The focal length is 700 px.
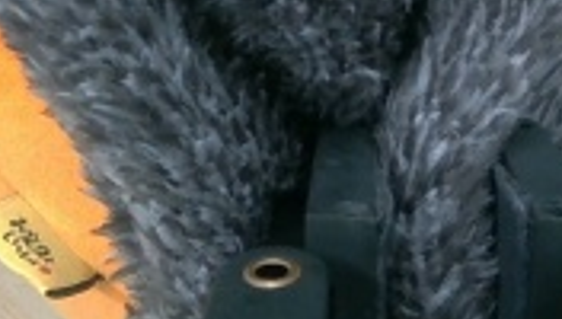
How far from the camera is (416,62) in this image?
0.085 m

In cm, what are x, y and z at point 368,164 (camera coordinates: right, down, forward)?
(1.1, 0.1, 8.2)

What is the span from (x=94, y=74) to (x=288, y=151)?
25 millimetres

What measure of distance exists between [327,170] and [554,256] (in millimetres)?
27

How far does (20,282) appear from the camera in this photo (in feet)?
0.694

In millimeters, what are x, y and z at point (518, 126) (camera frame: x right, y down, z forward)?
(31, -4, 88)

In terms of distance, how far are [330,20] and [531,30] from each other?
26 millimetres

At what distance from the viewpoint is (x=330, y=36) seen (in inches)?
3.29

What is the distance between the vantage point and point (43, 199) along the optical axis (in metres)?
0.104

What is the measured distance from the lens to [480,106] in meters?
0.082

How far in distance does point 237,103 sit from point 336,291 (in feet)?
0.086

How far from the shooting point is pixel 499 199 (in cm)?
8.0

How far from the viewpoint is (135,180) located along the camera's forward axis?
0.281ft

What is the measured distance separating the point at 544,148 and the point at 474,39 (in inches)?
0.64

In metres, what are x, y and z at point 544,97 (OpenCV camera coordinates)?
(0.035, -0.008, 0.089)

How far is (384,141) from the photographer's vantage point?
86mm

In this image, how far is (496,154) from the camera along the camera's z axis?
83 millimetres
